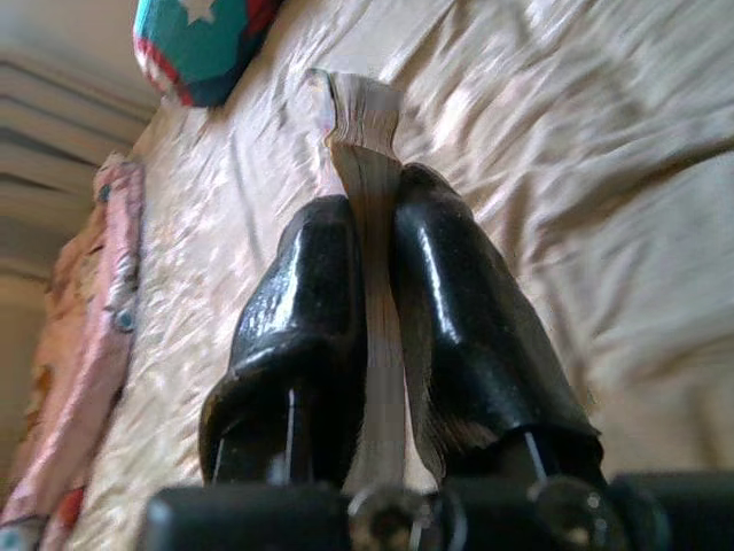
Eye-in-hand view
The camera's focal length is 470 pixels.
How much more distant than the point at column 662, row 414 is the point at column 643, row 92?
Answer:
Behind the point at column 662, row 414, at a greater camera distance, sits the point at column 643, row 92, by 7.3 centimeters.
